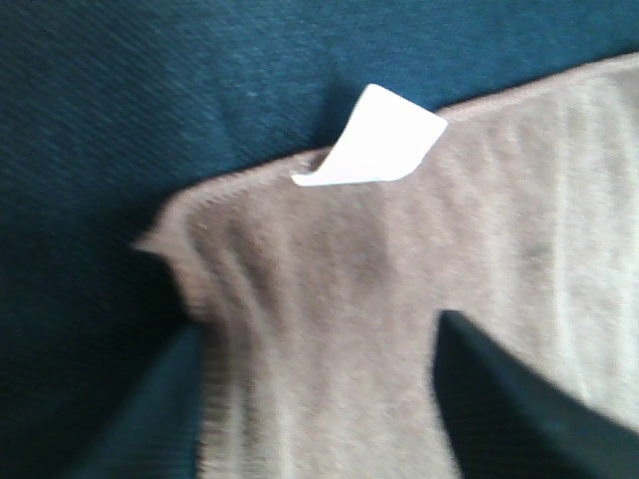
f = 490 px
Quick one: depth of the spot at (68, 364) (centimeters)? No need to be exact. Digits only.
10
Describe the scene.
A greyish-brown cloth with faint stripes or folds lies on a dark blue textured surface. A small white tag sticks out at its upper edge. Two dark, blurry shapes, probably the gripper's fingers, reach in from the bottom.
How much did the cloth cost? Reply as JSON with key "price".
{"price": "can't tell from the photo"}
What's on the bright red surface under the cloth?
The surface is dark blue, not red.
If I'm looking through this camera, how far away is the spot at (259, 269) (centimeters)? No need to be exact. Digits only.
12
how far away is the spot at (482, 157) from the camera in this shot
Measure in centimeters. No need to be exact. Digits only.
15
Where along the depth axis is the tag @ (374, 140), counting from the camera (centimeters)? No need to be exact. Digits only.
13
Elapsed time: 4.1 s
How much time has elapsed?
4.1 seconds have elapsed.
